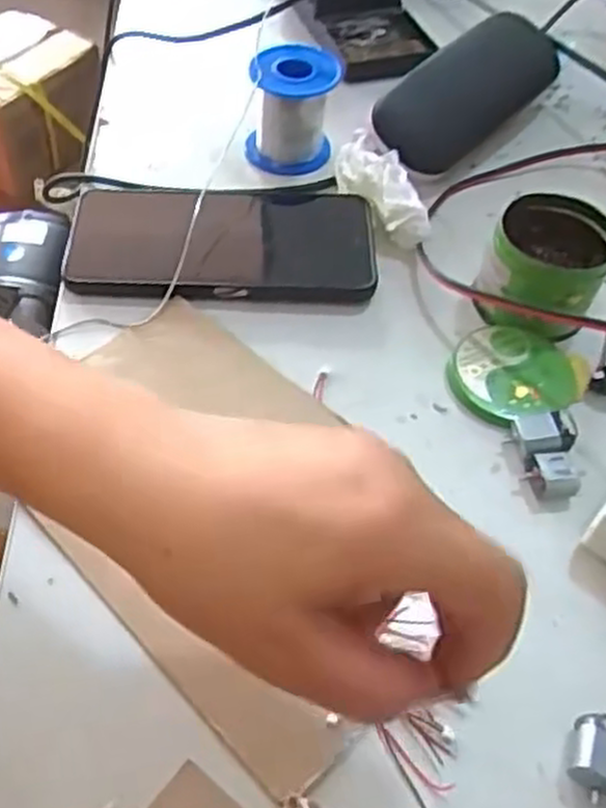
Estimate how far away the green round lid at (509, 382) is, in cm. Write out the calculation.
Endpoints: (445, 376), (590, 376)
Physical size ≈ 6.9 cm
Size in the image = 590 − 445 = 145 px
Focal length ≈ 800 px
Depth = focal length × physical size / size in the image = 800 × 6.9 / 145 = 38.1 cm
